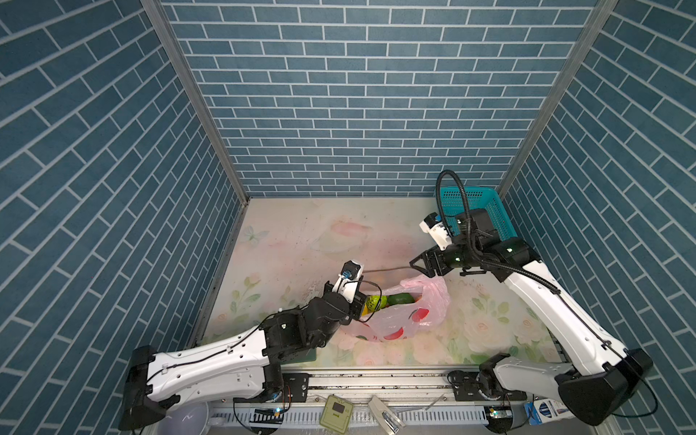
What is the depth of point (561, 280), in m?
0.890
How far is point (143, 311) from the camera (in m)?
0.686
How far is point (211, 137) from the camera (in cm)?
100.5
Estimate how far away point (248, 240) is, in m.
1.093
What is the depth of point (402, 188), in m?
1.245
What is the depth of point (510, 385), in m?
0.612
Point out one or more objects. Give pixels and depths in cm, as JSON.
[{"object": "grey remote device", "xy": [376, 404], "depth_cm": 70.7}]
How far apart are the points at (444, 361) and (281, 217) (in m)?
0.837
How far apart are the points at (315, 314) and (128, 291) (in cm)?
50.9
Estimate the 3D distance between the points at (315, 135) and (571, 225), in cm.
92.8
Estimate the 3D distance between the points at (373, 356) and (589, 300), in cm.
65.9
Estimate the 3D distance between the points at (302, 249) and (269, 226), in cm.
19.1
